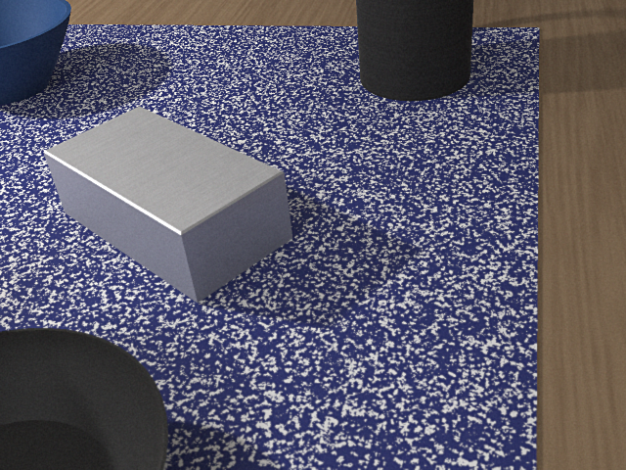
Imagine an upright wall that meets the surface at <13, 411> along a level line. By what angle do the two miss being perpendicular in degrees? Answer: 42°.
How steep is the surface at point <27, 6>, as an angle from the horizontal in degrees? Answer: 63°.
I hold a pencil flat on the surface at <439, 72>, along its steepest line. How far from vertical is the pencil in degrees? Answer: 0°.
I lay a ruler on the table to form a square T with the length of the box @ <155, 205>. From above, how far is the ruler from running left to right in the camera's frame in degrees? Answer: 42°.
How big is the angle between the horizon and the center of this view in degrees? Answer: 37°.
